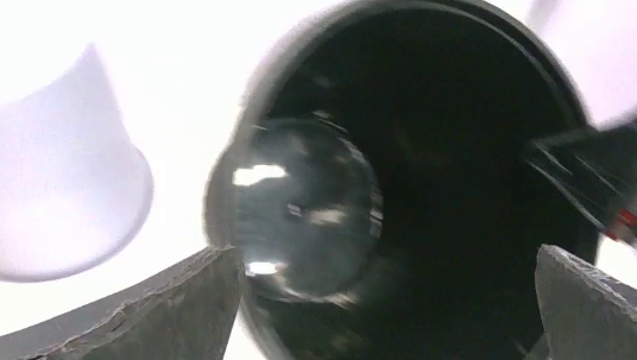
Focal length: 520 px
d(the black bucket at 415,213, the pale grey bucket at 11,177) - 374 mm
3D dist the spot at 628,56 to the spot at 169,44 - 669 mm
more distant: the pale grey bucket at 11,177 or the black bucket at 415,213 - the pale grey bucket
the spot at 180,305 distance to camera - 113 mm
